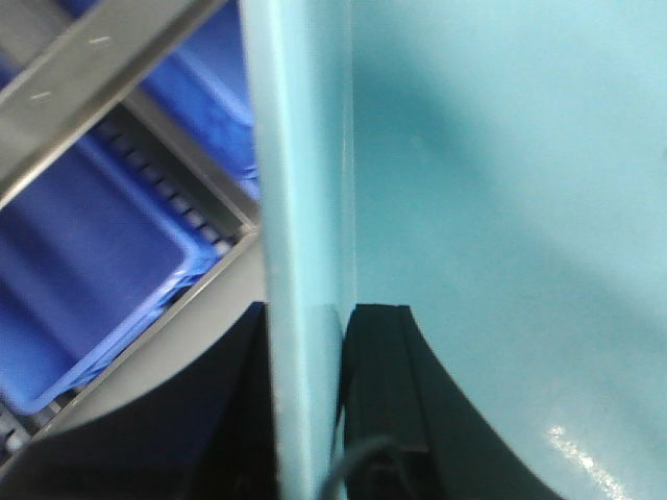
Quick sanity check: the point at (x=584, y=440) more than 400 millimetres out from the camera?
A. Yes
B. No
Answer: B. No
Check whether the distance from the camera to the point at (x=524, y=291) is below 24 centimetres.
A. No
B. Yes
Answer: B. Yes
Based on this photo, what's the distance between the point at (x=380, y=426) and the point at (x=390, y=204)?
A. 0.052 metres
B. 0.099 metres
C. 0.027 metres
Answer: B. 0.099 metres
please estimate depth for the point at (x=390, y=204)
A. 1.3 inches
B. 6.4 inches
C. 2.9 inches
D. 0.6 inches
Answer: B. 6.4 inches
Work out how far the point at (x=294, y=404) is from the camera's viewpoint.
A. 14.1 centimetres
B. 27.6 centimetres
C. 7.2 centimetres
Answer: C. 7.2 centimetres
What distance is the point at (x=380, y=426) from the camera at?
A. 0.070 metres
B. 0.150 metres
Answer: A. 0.070 metres
